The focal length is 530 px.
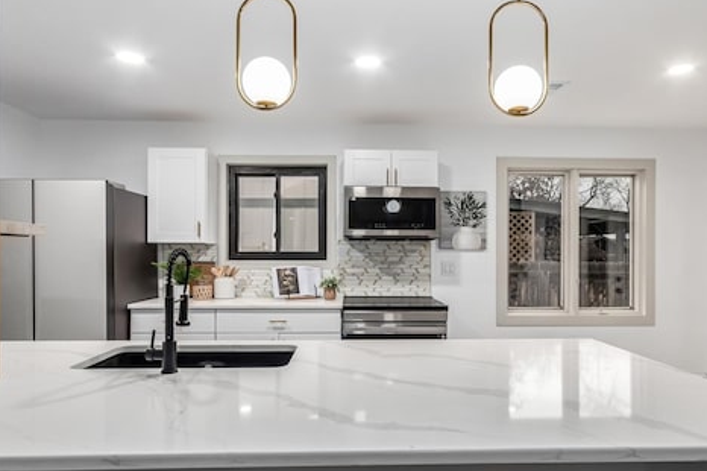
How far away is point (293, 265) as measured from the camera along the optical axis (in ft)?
14.6

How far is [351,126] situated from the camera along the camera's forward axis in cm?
442

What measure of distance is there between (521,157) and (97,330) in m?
3.50

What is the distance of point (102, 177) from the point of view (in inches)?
171

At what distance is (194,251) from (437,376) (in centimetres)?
326

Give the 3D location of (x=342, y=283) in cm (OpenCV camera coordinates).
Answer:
(-9, 40, 441)

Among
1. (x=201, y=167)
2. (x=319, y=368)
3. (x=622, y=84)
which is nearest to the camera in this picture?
(x=319, y=368)

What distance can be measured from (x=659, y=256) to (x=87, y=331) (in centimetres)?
452

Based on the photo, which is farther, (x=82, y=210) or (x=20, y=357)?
(x=82, y=210)

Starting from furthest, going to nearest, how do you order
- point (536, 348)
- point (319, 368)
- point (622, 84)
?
point (622, 84), point (536, 348), point (319, 368)

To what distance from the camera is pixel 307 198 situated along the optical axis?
14.7ft

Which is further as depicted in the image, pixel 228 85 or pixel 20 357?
pixel 228 85

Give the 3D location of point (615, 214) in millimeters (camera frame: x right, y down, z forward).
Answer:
(2341, -184, 4670)

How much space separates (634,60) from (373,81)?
1.46 m

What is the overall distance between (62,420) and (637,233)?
4695 mm

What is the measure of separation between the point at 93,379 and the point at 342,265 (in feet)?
9.74

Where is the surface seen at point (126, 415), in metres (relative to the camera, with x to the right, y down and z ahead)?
(-0.51, 0.40, 1.19)

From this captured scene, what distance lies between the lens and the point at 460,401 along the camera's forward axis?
4.23 feet

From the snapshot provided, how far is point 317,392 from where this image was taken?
1383 mm

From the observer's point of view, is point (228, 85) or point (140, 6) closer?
point (140, 6)

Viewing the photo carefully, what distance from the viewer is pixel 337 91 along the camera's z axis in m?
3.48

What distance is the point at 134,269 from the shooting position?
389 cm

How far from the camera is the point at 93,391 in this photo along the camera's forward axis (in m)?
1.40
